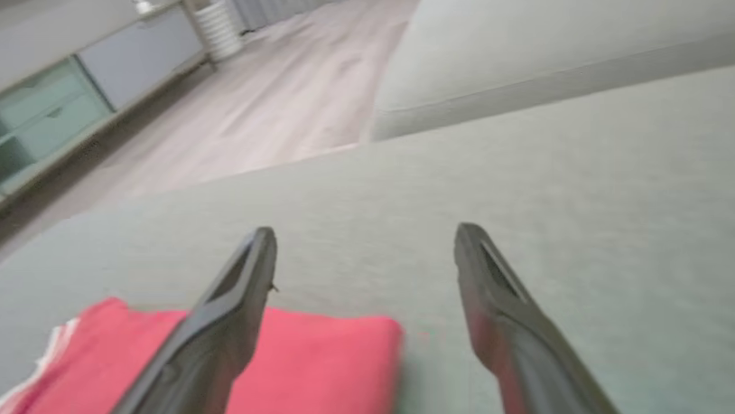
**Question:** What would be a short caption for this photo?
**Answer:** Gripper over red fabric on a sofa

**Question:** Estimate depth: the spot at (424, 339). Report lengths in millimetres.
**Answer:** It's roughly 184 mm from the lens.

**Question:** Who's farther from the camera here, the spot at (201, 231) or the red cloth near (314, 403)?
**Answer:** Looks like the spot at (201, 231).

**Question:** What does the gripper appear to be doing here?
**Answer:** It seems to be reaching to pick up a piece of fabric from a soft grey-green surface.

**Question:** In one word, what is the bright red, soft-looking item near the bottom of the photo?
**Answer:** Cloth

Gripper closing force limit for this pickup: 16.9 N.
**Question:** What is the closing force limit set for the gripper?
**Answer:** The gripper's closing force limit is 16.9 N.

